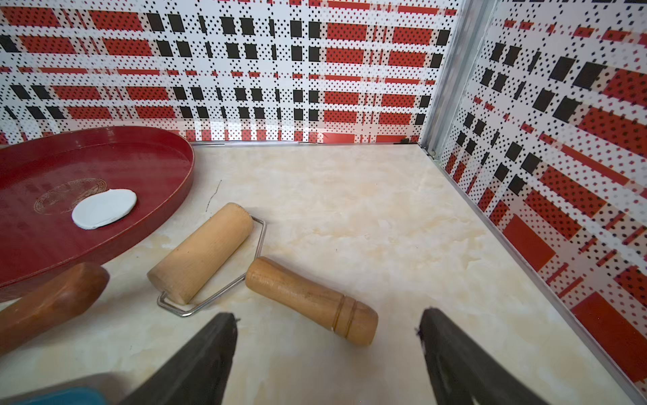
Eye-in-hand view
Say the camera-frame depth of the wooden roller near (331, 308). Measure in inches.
roughly 7.1 in

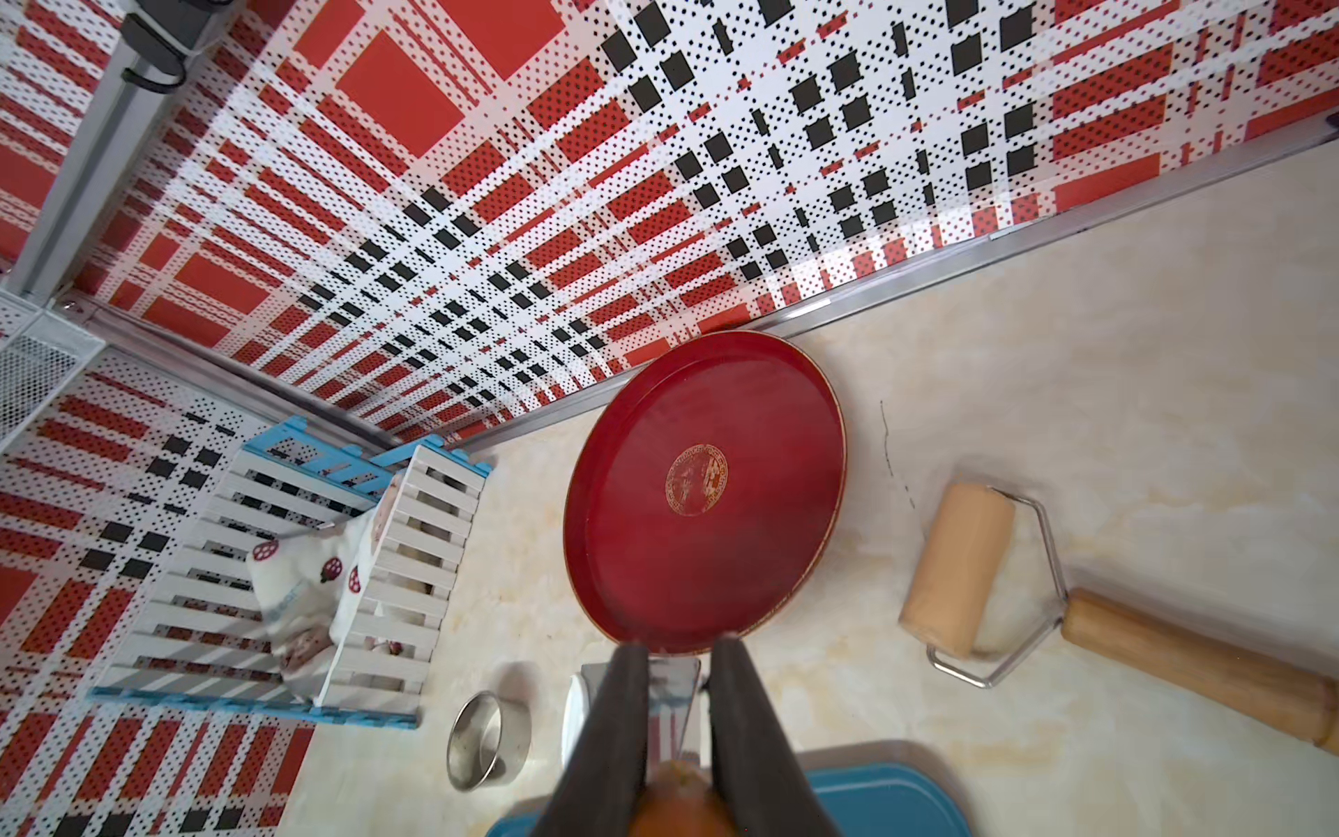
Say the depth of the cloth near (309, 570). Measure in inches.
roughly 25.4 in

